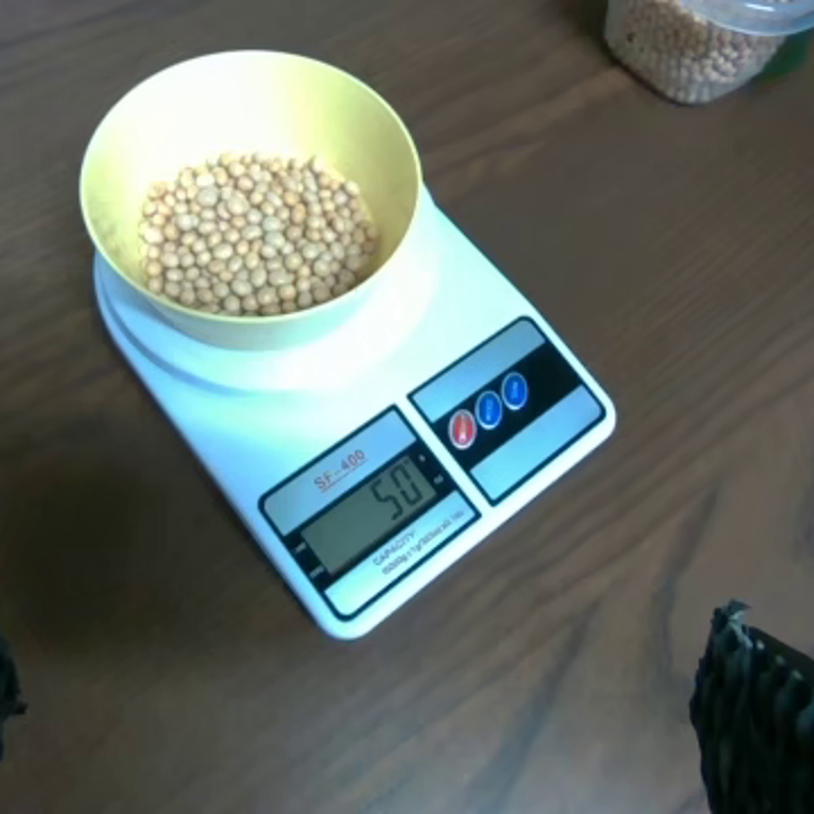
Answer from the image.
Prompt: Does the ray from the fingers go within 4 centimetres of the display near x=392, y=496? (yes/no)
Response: No

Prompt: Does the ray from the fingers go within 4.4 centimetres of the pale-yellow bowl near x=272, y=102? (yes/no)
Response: No

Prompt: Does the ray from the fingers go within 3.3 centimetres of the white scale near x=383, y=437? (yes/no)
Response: No

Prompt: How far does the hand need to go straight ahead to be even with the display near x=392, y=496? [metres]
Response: 0.166 metres

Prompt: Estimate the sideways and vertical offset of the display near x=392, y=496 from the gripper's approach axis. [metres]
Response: 0.012 metres right / 0.081 metres down

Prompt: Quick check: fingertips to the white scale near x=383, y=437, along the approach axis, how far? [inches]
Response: 7.1 inches

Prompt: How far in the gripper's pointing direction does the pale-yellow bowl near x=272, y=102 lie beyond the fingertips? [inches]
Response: 9.7 inches

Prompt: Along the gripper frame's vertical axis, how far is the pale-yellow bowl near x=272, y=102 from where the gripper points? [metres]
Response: 0.053 metres up

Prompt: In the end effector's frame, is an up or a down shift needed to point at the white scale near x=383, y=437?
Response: Down

